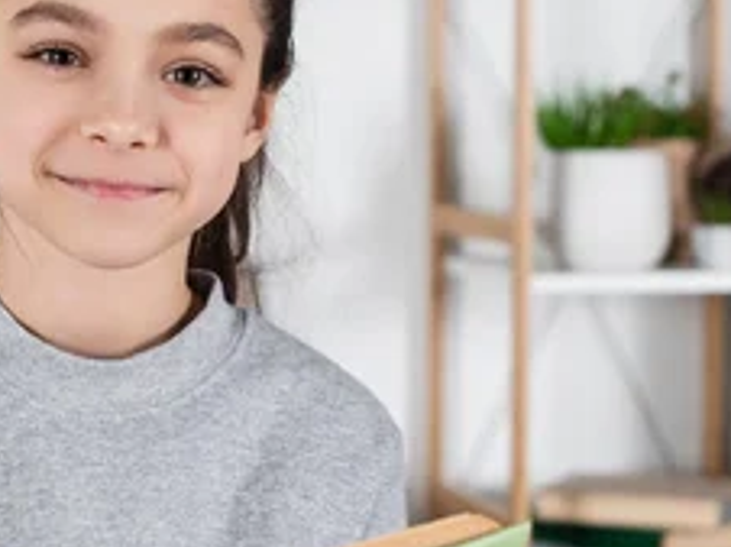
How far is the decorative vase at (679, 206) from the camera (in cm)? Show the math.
Edge pixels: (665, 139), (682, 260)
True size ≈ 13.7 cm
Size in the image = sqrt((682 - 665)^2 + (260 - 139)^2) = 122 px
Focal length ≈ 2500 px
Distance = focal length * true size / size in the image = 2500 * 13.7 / 122 = 280.7 cm
